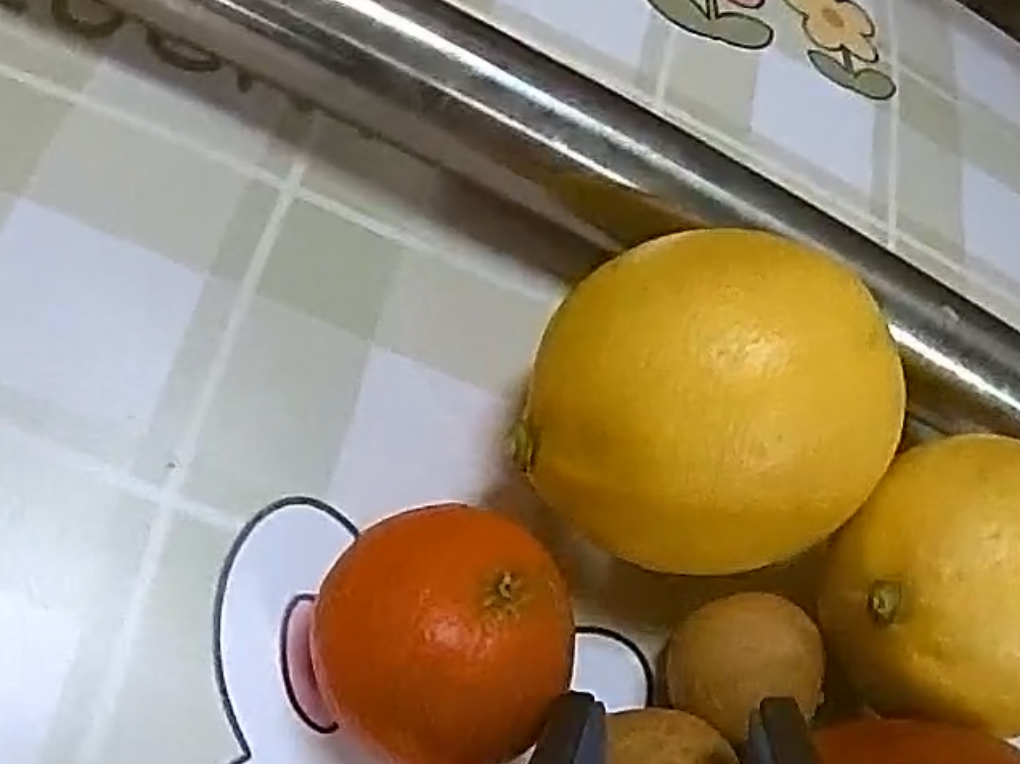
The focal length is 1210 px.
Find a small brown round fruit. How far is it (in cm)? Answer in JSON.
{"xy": [741, 647], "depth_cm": 19.0}
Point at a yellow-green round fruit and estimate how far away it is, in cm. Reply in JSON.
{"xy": [714, 402], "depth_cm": 17.4}
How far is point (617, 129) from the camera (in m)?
0.208
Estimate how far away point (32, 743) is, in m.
0.147
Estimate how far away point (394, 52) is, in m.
0.194
